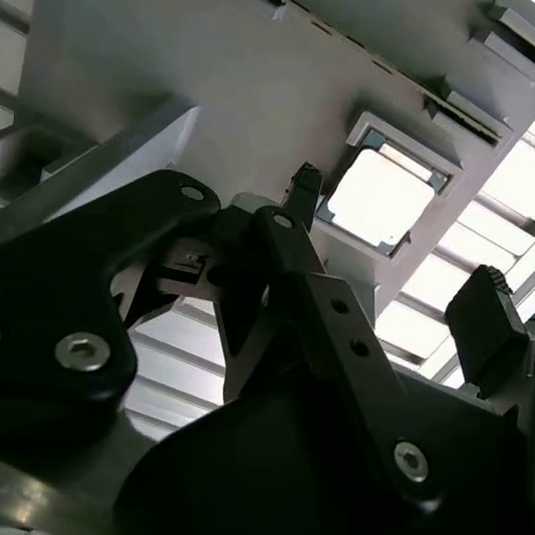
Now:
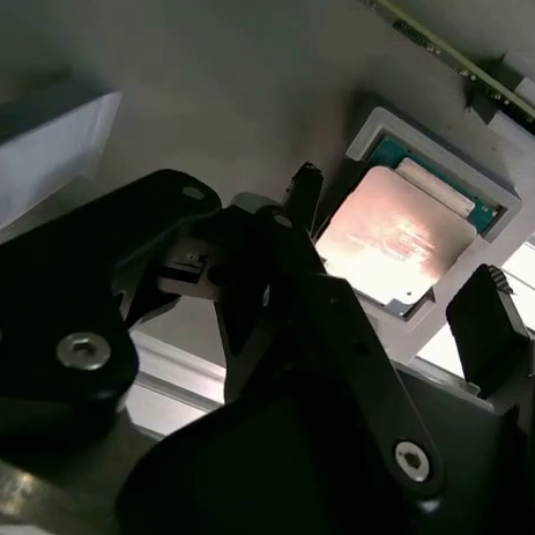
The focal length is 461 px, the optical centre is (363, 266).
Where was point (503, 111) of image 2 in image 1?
[442, 112]
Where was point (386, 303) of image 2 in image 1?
[376, 245]
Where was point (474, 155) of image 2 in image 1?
[431, 141]
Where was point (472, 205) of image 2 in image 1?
[430, 173]
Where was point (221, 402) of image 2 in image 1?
hidden
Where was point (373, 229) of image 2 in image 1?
[365, 191]
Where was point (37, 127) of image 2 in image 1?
[163, 130]
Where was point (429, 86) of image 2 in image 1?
[398, 97]
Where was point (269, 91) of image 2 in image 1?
[296, 104]
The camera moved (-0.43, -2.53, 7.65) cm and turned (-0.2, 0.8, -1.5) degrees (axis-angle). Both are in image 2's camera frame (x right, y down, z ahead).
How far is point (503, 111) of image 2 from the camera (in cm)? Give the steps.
Same point in image 1: (442, 112)
Lens distortion: small
Corrected for the turn = (442, 112) rotated by (0.2, -0.8, 1.5) degrees = (439, 113)
Shift in x = 439 - 503 = -64 px
Pixels from centre = 439 - 363 = 76 px
Depth = (focal length * move right - pixels from centre * move ahead) / shift = (461 * (-0.43) - 76 * 7.65) / (-64) = (-198.23 - 581.4) / (-64) = -779.63 / (-64) = 12.2 cm
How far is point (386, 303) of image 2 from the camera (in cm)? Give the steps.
Same point in image 1: (376, 245)
Lens distortion: small
Corrected for the turn = (376, 245) rotated by (0.2, -0.8, 1.5) degrees = (370, 244)
Shift in y = 244 - 303 = -59 px
Pixels from centre = 244 - 266 = -22 px
Depth = (focal length * move down - pixels from centre * move ahead) / shift = (461 * (-2.53) - (-22) * 7.65) / (-59) = (-1166.33 - (-168.3)) / (-59) = -998.03 / (-59) = 16.9 cm
